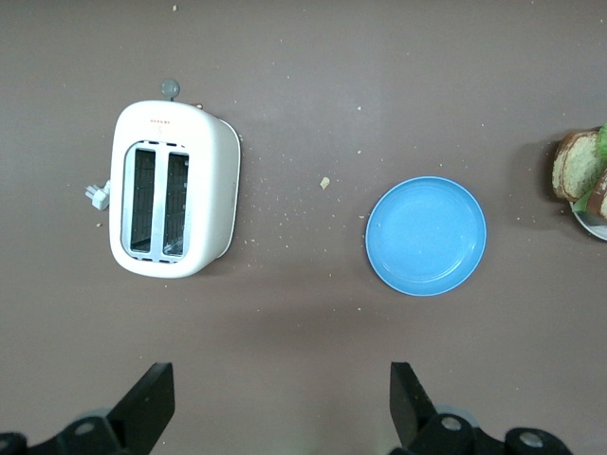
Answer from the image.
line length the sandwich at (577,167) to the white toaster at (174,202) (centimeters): 59
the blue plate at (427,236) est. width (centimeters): 20
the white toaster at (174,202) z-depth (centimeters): 48
